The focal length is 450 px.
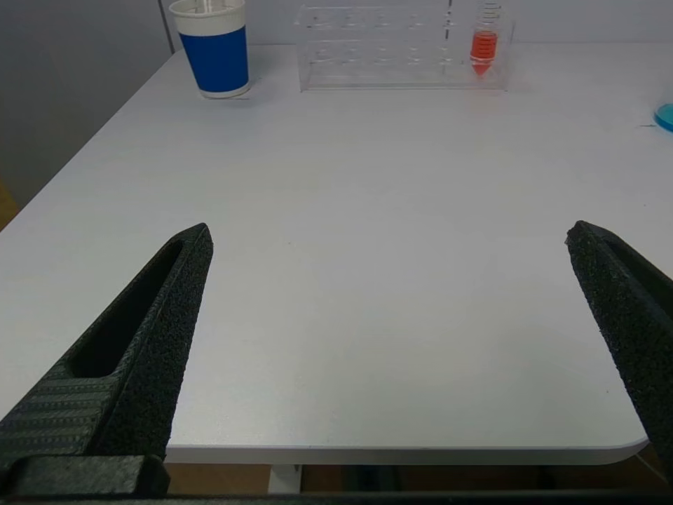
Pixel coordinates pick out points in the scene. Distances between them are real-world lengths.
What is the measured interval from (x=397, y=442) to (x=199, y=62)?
443 millimetres

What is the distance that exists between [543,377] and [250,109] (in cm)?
40.0

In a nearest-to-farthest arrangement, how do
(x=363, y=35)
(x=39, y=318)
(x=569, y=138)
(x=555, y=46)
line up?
(x=39, y=318) → (x=569, y=138) → (x=363, y=35) → (x=555, y=46)

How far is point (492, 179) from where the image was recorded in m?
0.364

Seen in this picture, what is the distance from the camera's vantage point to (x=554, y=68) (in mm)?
546

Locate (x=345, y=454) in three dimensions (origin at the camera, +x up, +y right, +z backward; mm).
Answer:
(-94, 4, -210)

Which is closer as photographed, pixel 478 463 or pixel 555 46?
pixel 478 463

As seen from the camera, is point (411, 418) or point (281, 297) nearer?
point (411, 418)

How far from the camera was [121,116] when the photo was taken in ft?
1.606

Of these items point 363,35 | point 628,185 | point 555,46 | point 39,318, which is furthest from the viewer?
point 555,46

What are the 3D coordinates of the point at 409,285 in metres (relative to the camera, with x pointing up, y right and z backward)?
(-0.021, 0.046, -0.280)

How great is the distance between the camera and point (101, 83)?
773 mm

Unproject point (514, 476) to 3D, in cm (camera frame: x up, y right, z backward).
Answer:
(-10.9, 8.7, -21.6)

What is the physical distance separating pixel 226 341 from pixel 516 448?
0.520 ft

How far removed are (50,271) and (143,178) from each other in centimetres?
11.6

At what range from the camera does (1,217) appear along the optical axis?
5.455 feet

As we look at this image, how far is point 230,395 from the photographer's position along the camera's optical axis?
0.231m

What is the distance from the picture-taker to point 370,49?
0.513m

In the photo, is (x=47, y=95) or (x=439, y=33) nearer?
(x=439, y=33)

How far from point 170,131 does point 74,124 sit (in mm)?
501

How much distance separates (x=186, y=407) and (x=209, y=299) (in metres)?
0.072

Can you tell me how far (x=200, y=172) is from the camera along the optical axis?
15.69 inches

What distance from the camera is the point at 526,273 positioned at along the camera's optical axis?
0.927ft
